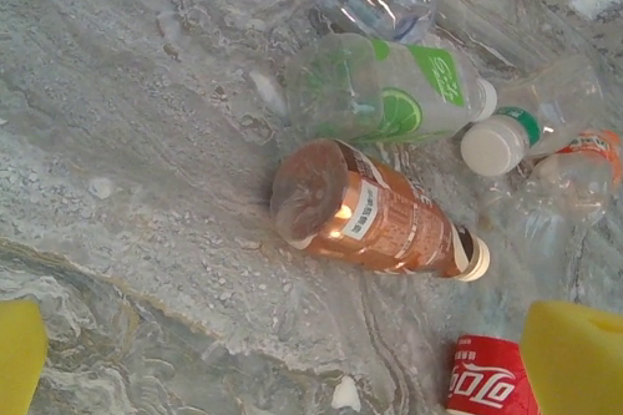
**Question:** Forward gap along the tool axis between gripper tips and the orange-brown bottle?
[A] 6.7cm
[B] 12.4cm
[C] 22.7cm
**Answer:** [B]

**Question:** is the orange-brown bottle on the gripper's right side
[A] No
[B] Yes
**Answer:** [B]

**Question:** How far away along the pointing direction is the white cap at x=495, y=145 from the gripper fingertips?
[A] 24.4cm
[B] 35.8cm
**Answer:** [A]

**Question:** The white cap at x=495, y=145 is to the right of the end effector, true?
[A] Yes
[B] No
**Answer:** [A]

